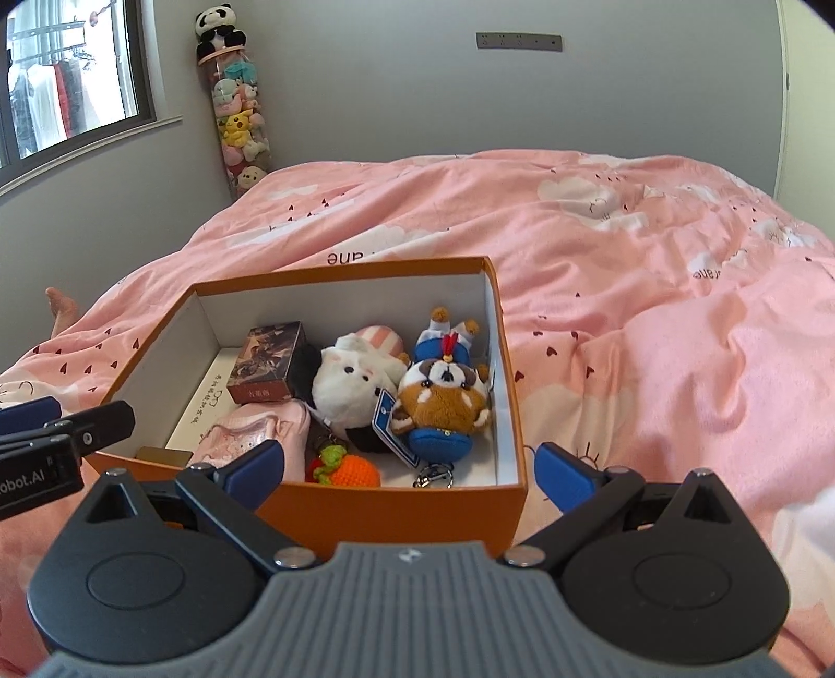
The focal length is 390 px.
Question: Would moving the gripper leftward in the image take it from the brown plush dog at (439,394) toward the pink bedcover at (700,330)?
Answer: No

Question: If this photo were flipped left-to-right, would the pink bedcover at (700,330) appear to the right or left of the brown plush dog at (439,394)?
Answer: Left

